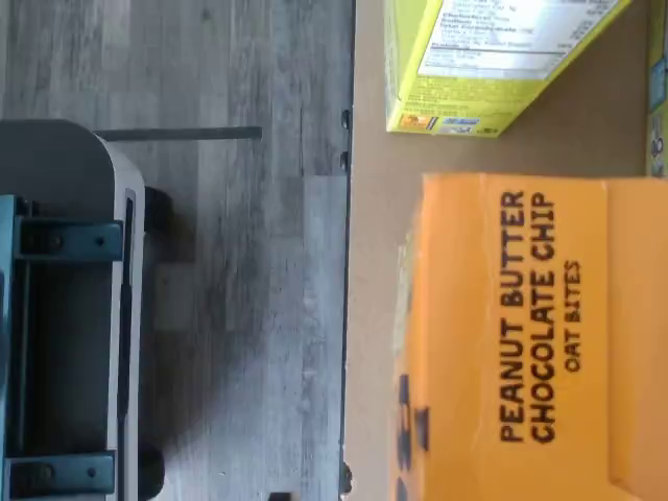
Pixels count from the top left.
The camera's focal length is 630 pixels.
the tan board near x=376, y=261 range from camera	27 cm
